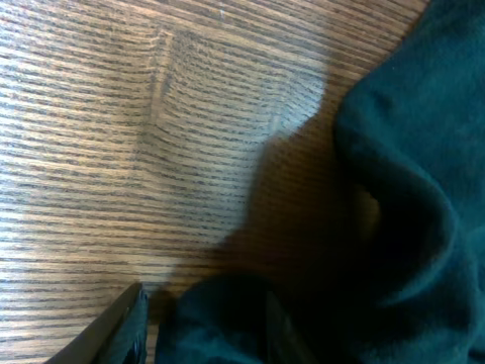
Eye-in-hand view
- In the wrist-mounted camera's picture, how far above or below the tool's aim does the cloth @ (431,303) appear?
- 5 millimetres down
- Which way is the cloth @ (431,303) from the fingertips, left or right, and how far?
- 69 millimetres to the right
